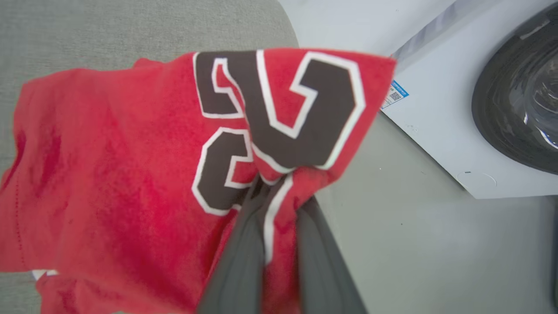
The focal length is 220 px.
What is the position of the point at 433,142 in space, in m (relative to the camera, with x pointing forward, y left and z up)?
(0.760, -0.560, 0.043)

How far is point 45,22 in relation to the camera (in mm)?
162

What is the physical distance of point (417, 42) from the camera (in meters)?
0.597

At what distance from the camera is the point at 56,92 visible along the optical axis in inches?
5.06

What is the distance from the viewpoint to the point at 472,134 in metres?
0.652

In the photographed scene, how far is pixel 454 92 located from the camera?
2.134 feet

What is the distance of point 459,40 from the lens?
1.782ft

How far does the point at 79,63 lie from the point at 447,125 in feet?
2.985

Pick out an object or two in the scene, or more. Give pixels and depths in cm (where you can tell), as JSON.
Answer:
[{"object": "pale floor", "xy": [414, 244]}, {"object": "dark round door", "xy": [514, 87], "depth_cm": 46.6}, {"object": "garment", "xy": [122, 165]}]

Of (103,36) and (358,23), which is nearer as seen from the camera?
(103,36)

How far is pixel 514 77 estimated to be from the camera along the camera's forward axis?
45.6 cm

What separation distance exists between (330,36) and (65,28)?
0.566 meters

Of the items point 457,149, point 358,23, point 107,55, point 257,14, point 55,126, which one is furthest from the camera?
point 457,149

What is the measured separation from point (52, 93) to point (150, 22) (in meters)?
0.114

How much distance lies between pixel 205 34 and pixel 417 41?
63.3cm

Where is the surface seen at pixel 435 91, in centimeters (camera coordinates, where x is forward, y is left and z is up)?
(68.2, -51.4, 20.5)

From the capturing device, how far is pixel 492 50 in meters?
0.500

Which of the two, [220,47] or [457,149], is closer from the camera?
[220,47]
